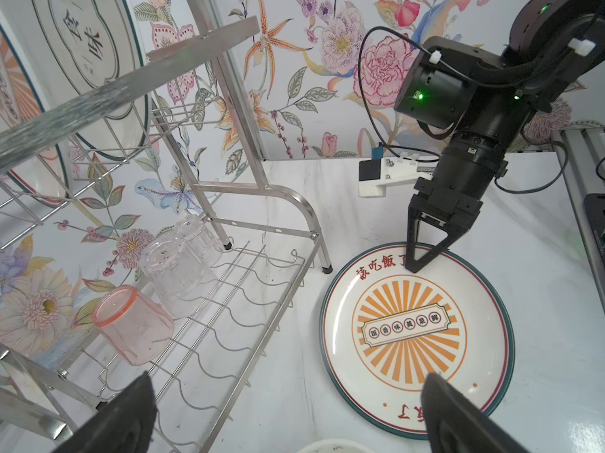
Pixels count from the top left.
Does the pink tumbler fall inside the left half of the frame?
(a) no
(b) yes
Answer: b
If you cut the photo in half but wanted to keep the pink tumbler, which half would you keep, left or right?
(a) left
(b) right
Answer: a
To lose sight of the dish rack at pixel (199, 372) as quickly as possible by panning, which way should the camera go, right or left?
(a) right
(b) left
Answer: a
Where would you grab the dish rack at pixel (199, 372), its right or left side, to pull it out toward the nearest side edge of the image?
(a) right
(b) left
Answer: b
